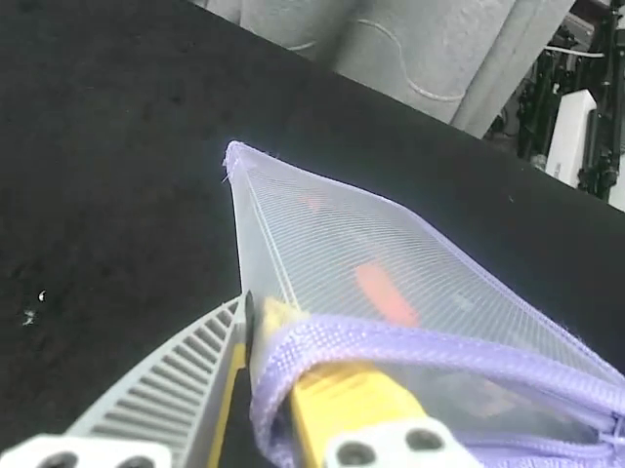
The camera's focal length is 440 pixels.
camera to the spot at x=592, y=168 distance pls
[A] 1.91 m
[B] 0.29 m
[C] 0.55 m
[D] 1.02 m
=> D
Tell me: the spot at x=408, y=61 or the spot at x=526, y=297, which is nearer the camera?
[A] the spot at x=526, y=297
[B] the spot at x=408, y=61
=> A
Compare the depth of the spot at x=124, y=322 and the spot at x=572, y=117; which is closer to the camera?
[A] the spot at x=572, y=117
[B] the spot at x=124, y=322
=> B
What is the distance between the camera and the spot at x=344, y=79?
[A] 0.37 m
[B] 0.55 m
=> A
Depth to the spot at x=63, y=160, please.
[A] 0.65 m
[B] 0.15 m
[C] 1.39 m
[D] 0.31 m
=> D
